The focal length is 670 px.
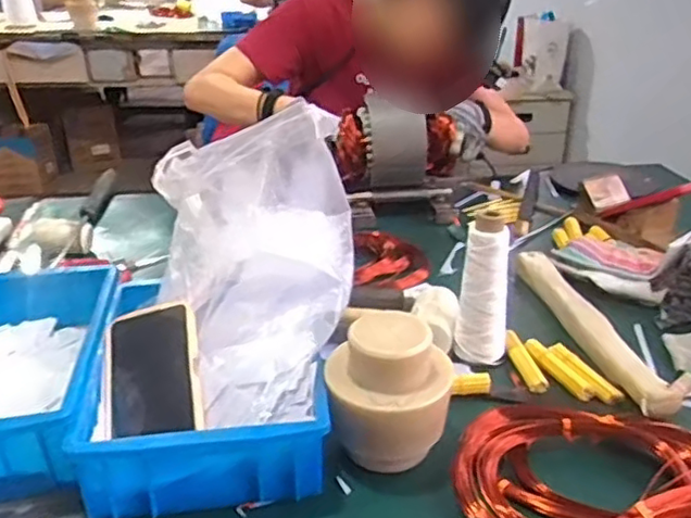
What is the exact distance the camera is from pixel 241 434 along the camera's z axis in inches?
20.89

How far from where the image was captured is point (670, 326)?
80.8 centimetres

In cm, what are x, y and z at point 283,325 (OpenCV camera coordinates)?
(-5.7, 6.2, 62.9)

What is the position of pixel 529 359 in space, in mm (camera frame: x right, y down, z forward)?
(207, 113, 735)

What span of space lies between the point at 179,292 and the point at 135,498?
0.670 feet

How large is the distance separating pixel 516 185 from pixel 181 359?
84.9 centimetres

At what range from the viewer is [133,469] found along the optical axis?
1.754 ft

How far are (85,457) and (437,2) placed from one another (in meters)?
1.057

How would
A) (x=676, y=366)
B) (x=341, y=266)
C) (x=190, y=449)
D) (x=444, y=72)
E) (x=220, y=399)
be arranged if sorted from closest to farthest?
(x=190, y=449) < (x=220, y=399) < (x=341, y=266) < (x=676, y=366) < (x=444, y=72)

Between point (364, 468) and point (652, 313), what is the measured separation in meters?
0.466

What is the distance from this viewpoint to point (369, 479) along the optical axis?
1.959ft

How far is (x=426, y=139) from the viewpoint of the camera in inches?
42.95

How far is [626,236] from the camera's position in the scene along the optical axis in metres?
1.068

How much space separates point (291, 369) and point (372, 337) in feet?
0.287

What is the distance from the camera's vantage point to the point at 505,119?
1.287 metres

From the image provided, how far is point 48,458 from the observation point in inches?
21.78

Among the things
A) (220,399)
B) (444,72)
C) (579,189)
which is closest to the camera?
(220,399)

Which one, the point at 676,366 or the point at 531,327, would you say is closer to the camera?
the point at 676,366

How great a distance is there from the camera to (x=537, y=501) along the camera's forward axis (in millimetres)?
563

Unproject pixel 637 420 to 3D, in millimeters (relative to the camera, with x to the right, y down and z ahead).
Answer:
(291, 161, 642)

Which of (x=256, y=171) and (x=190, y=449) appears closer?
(x=190, y=449)

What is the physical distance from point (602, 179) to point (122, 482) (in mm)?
959

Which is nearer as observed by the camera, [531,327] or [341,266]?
[341,266]
